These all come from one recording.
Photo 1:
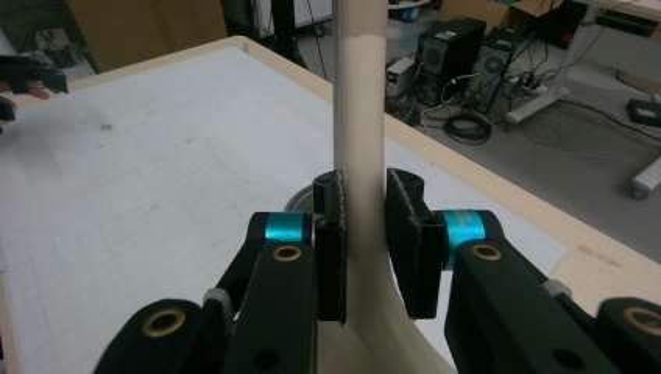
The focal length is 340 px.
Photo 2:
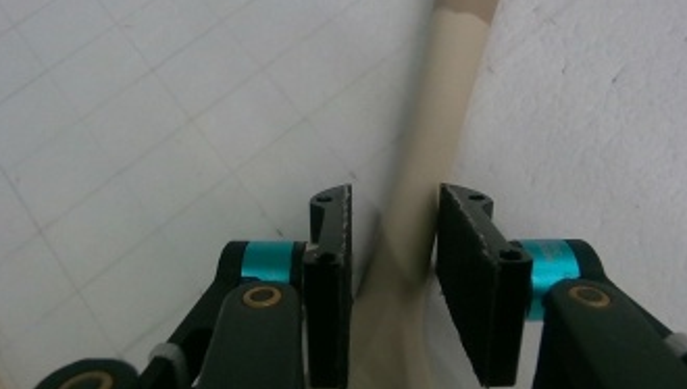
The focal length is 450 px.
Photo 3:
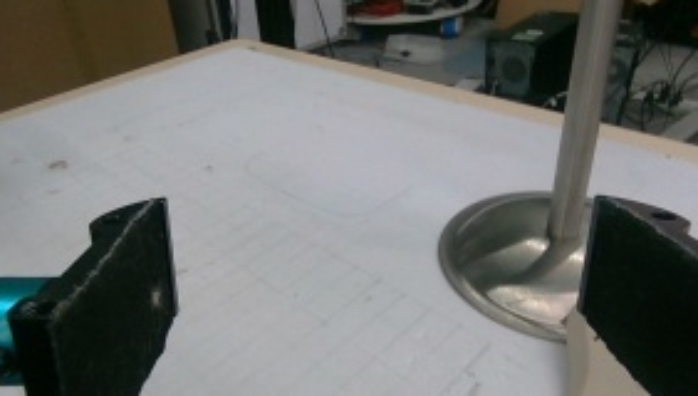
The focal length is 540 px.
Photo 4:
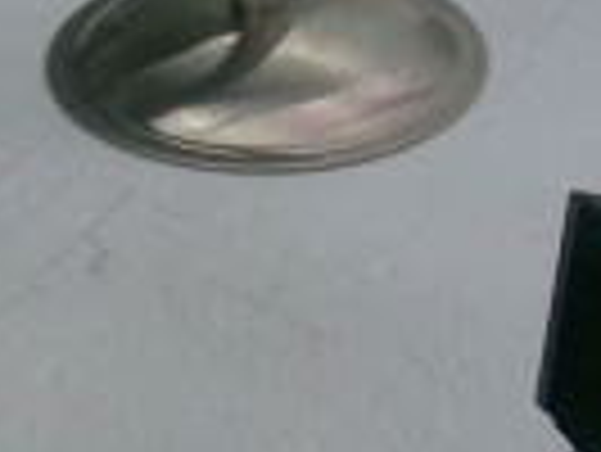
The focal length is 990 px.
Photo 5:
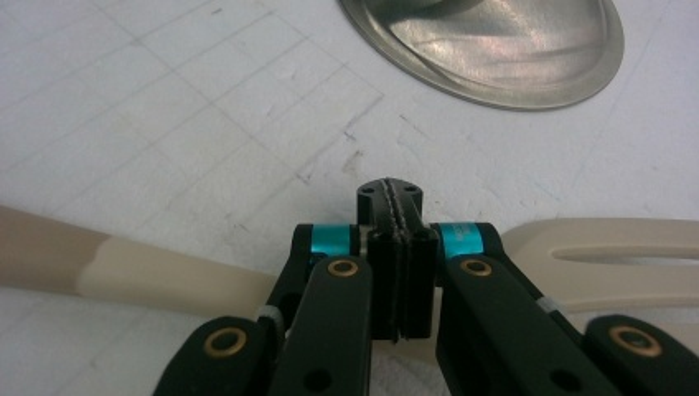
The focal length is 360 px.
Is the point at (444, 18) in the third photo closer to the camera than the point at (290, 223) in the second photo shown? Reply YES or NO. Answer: NO.
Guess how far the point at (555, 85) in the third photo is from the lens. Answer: 1813 millimetres.
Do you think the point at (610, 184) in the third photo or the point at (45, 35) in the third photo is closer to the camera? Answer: The point at (610, 184) in the third photo.
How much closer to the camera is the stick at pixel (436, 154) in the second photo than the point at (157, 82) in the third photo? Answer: 571 millimetres.
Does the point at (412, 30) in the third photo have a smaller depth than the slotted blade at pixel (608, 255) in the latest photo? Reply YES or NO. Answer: NO.
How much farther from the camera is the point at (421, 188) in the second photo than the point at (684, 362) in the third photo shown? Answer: 27 millimetres.
